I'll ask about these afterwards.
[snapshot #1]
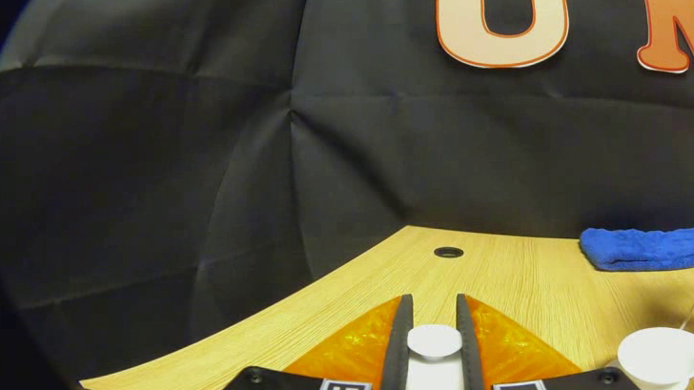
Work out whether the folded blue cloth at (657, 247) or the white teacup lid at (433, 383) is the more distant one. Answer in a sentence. I'd go with the folded blue cloth.
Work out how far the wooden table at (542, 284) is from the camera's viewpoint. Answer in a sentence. That's 37.3 centimetres.
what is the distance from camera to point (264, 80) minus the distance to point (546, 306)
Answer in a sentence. The gap is 28.3 centimetres.
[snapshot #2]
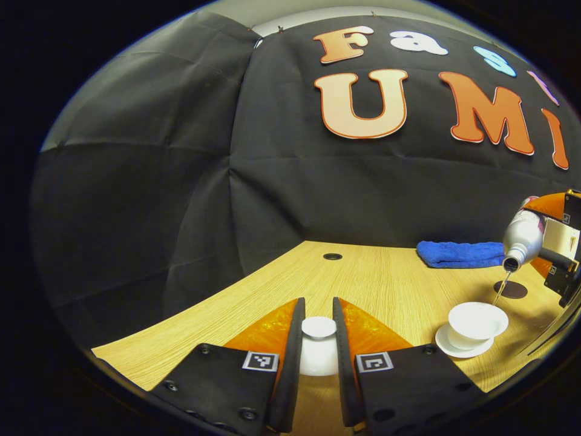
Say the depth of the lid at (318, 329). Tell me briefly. Maybe 9.6 centimetres.
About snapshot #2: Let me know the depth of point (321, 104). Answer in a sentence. Point (321, 104) sits about 55.9 centimetres away.
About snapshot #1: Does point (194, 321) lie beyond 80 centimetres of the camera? no
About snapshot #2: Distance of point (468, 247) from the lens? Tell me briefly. 39.8 centimetres from the camera.
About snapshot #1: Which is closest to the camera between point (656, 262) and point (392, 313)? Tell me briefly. Going with point (392, 313).
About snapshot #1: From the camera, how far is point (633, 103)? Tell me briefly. Depth: 35.7 centimetres.
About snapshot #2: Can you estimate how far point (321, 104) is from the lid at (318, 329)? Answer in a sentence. That's roughly 70.2 centimetres.
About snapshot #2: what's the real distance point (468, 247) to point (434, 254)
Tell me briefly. Approximately 14.7 centimetres.
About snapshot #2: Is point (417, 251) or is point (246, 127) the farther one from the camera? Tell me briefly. Looks like point (246, 127).
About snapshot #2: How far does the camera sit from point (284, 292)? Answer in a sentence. The depth is 33.9 centimetres.
